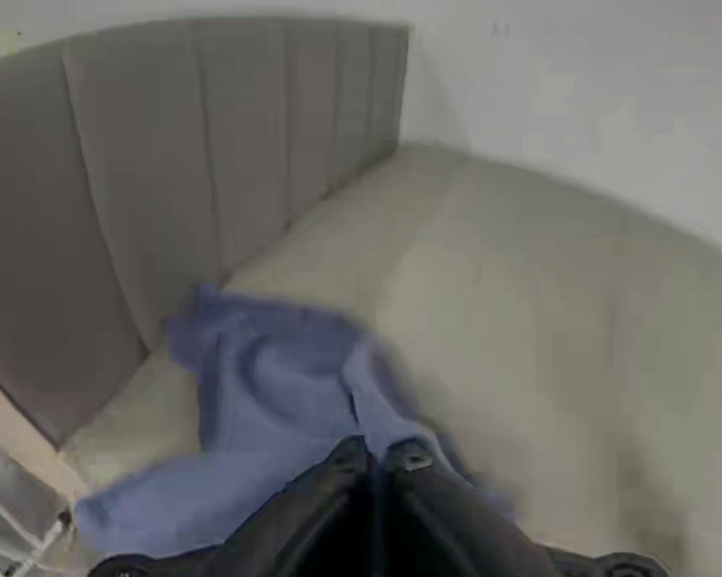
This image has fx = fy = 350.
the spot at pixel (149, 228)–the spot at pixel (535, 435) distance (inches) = 18.4
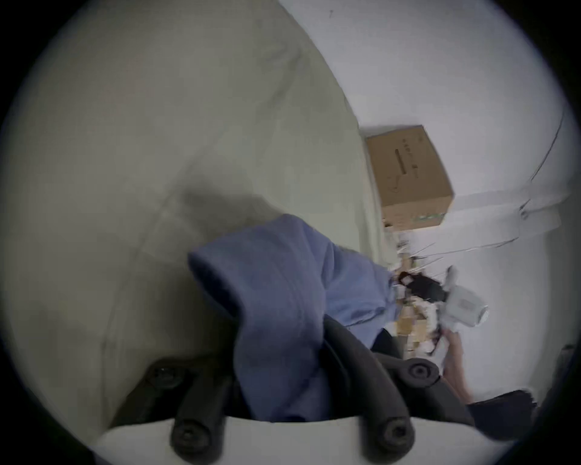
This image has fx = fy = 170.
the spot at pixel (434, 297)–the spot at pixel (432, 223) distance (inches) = 45.0
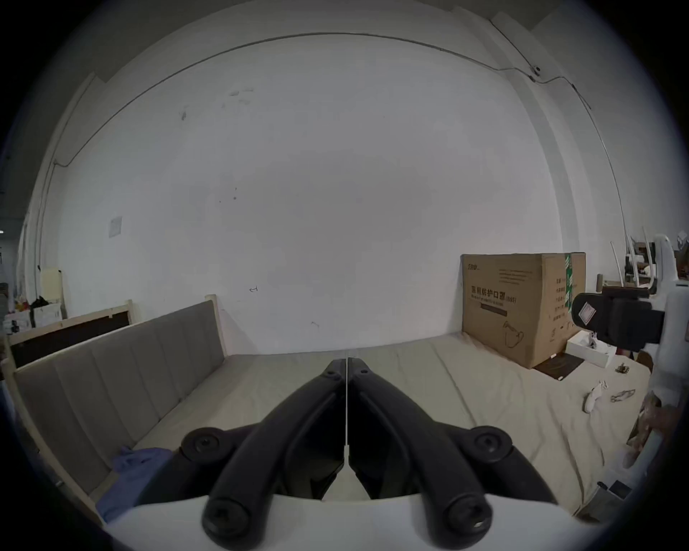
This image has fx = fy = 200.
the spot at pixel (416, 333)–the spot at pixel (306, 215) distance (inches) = 37.0
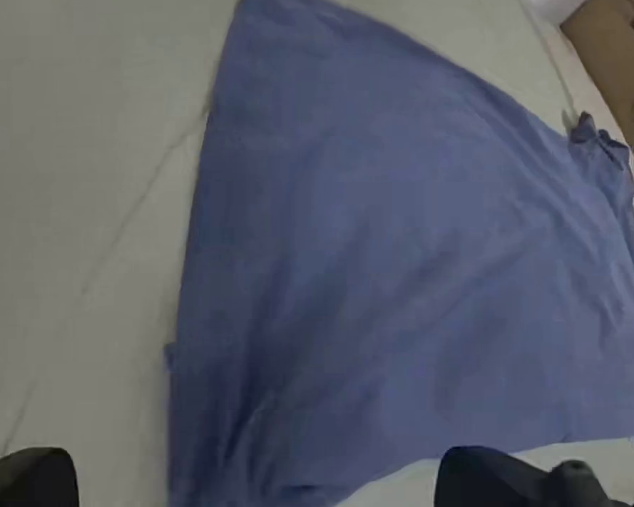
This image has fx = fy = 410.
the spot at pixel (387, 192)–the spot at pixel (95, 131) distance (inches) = 7.0
